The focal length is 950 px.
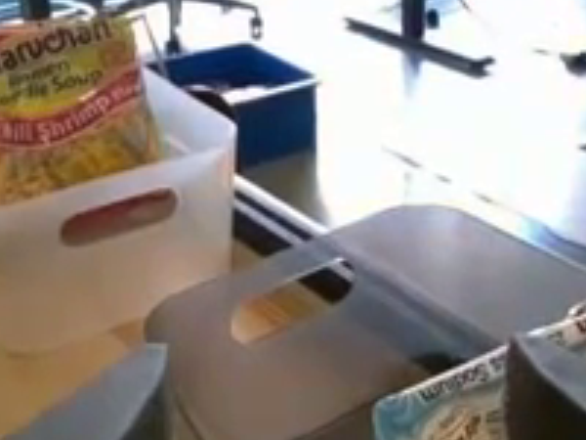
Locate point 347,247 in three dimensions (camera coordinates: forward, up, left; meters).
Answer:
(0.461, -0.013, -0.026)

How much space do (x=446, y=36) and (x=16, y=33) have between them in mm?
3252

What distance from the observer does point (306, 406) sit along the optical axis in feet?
1.317

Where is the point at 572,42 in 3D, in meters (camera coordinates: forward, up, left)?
(3.523, 0.651, -1.024)

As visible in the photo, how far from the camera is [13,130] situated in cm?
51.2

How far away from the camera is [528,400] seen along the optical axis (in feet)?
0.322

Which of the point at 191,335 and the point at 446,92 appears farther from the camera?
the point at 446,92

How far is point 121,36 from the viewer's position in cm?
53.4

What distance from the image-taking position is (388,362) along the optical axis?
42.5 cm

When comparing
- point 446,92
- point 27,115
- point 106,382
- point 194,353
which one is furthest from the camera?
point 446,92

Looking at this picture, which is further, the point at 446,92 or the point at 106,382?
the point at 446,92

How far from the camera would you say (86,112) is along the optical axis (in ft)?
1.722

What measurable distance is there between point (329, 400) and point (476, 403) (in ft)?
0.571

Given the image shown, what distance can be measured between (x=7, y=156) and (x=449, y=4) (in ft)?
12.224

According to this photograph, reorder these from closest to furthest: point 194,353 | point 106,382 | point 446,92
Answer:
1. point 106,382
2. point 194,353
3. point 446,92

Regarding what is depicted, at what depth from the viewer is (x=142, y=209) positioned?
0.446 meters

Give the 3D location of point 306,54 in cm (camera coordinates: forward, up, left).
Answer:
(355.2, 61.7, -4.6)

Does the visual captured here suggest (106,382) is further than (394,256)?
No

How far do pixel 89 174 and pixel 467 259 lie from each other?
215mm

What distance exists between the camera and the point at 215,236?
0.475m

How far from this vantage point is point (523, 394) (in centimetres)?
9.9

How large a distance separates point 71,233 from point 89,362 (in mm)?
60

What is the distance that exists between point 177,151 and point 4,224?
0.147m
